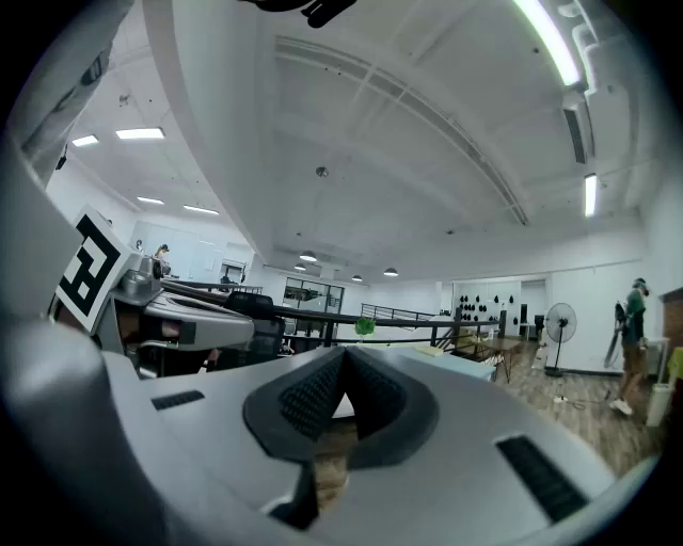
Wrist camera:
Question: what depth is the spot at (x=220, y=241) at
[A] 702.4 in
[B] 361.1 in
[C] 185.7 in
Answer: C

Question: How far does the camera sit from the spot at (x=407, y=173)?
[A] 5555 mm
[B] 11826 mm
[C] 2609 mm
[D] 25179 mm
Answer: C

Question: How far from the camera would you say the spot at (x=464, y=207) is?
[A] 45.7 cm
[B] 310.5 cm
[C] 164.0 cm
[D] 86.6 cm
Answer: B

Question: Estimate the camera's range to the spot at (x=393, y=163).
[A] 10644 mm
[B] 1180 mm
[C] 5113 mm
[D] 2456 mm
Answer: D

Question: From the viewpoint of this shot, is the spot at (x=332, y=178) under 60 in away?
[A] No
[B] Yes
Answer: A

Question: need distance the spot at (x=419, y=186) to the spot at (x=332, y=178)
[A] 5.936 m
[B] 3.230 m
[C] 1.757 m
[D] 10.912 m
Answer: C

